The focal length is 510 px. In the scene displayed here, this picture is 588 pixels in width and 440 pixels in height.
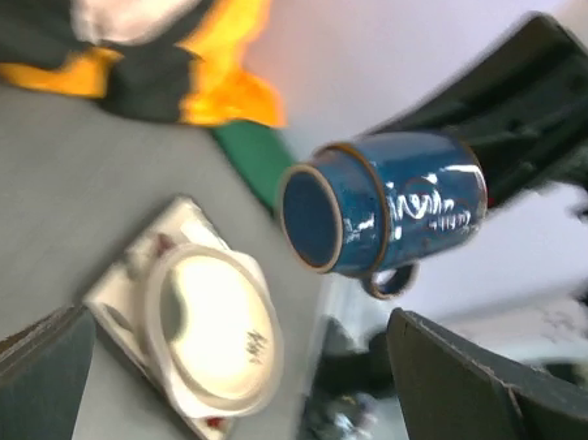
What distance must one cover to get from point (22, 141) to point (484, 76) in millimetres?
386

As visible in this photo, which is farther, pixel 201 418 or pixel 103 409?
pixel 201 418

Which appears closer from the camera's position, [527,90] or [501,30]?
[527,90]

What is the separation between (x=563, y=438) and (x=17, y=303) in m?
0.41

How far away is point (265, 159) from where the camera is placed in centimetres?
77.6

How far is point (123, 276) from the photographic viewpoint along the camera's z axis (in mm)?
472

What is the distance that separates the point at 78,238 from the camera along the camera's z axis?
0.46 meters

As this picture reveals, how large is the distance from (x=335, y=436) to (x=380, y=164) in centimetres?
56.4

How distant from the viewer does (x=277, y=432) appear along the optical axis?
1.963 feet

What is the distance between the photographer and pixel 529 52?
27.7 cm

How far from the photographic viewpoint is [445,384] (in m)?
0.11

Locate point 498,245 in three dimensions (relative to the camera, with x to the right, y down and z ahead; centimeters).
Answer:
(32.4, 4.2, 84.0)

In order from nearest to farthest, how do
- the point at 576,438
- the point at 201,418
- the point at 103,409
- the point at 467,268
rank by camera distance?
the point at 576,438, the point at 103,409, the point at 201,418, the point at 467,268

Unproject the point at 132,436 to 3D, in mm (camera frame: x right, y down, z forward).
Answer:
(-143, 193, 431)

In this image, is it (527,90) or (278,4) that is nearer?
(527,90)

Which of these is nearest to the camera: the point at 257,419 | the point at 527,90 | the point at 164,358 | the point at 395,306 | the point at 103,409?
the point at 527,90

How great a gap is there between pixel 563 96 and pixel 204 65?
0.46 meters

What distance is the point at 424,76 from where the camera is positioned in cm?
77.2

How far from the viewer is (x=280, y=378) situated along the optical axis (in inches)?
25.41

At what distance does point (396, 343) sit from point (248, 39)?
2.374 ft

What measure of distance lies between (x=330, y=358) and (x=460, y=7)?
507 millimetres

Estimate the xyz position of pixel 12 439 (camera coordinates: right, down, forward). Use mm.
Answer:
(-54, 42, 91)

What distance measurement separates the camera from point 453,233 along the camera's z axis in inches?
9.72
